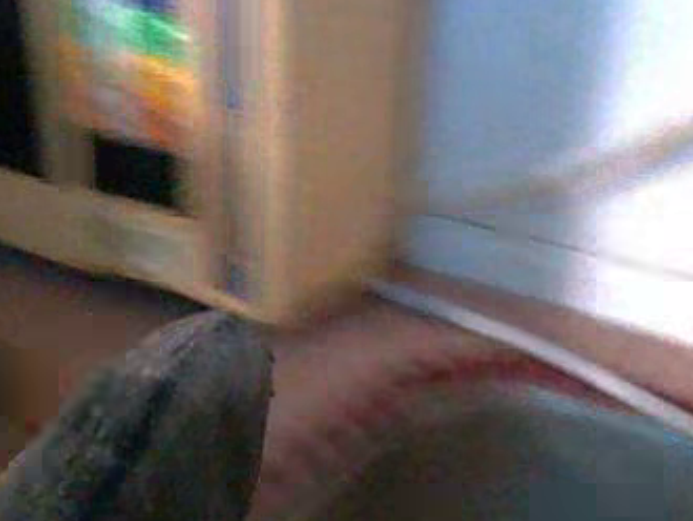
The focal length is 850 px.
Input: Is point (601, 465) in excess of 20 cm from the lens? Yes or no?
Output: yes
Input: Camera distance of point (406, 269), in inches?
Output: 20.7 in
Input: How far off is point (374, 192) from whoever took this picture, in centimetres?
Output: 45.3 cm
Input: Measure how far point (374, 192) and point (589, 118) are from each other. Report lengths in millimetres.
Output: 123 mm
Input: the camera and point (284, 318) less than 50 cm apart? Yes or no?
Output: yes
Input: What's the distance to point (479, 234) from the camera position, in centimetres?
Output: 50.5 cm
